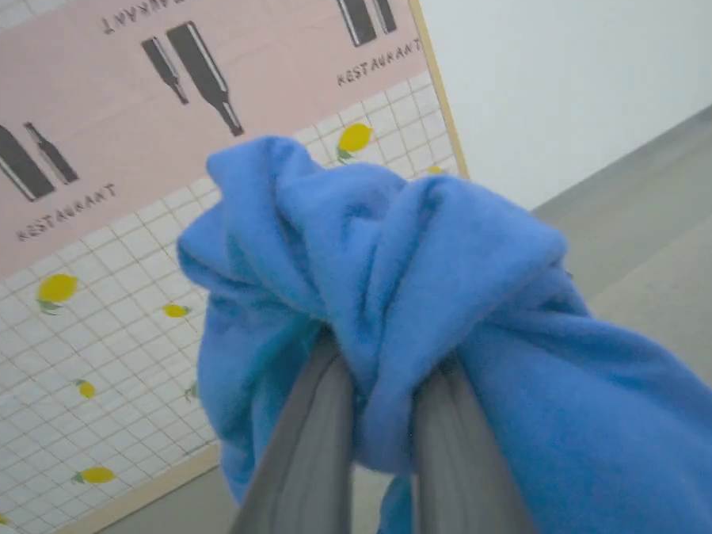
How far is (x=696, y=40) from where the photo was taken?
111.1cm

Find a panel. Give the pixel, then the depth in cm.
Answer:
(59,292), 67.1 cm

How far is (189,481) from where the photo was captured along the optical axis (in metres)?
0.95

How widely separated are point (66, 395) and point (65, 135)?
0.49 metres

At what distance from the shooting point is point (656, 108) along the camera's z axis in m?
1.17

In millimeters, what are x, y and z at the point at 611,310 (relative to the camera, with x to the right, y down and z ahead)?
(296, 50, 437)

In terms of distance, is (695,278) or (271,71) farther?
(271,71)

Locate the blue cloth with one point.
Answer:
[416, 254]

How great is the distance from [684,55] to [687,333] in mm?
1269

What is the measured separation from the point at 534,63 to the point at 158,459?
134.1cm

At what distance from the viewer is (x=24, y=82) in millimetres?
537

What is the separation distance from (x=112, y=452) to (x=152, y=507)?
0.639 feet

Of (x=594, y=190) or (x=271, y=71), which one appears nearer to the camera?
(x=271, y=71)

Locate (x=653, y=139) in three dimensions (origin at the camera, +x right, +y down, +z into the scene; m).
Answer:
(1.007, -0.430, 1.231)

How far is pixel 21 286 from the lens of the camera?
0.65m

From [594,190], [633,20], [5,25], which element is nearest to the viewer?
[5,25]

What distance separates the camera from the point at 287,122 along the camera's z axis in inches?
26.62

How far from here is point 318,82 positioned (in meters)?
0.66

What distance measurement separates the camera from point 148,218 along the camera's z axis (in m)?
0.67
